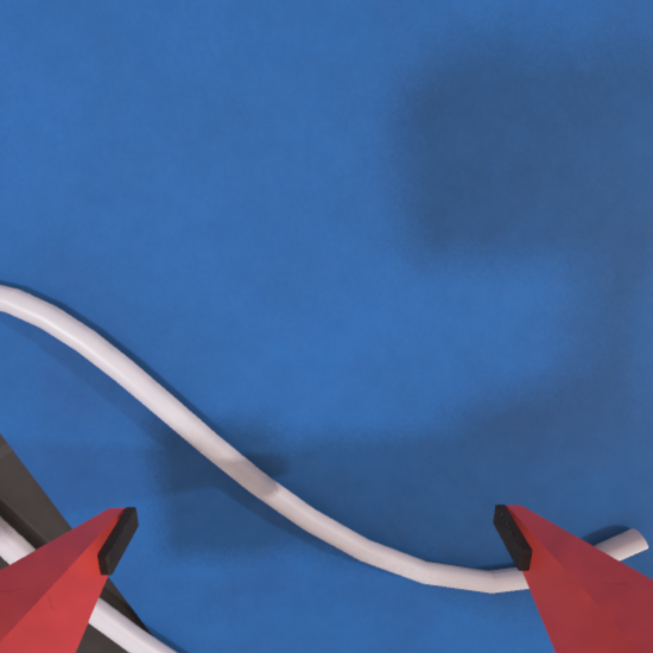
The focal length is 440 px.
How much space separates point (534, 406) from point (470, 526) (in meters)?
0.041

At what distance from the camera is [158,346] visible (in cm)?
11.0

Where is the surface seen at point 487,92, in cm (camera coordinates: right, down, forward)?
(3.6, -5.2, 9.8)

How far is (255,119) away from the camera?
9.7 cm

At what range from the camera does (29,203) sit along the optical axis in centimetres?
10.0

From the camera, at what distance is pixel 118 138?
9.7 centimetres

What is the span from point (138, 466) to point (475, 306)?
98mm

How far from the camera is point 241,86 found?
95 mm

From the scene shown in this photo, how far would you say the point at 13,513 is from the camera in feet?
0.399

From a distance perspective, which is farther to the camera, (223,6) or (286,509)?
(286,509)

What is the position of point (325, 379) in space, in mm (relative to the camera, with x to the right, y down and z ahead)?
(0, 14, 115)

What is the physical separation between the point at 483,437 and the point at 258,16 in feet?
0.380

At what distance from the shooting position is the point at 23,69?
9.3 cm

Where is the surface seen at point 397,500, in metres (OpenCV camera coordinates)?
(0.020, 0.050, 0.126)

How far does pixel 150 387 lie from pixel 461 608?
0.384 ft

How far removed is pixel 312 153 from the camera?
0.100m

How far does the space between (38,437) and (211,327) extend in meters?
0.055

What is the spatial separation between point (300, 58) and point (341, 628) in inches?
6.24

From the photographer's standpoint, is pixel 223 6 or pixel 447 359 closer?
pixel 223 6

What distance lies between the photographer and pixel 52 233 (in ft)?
0.333
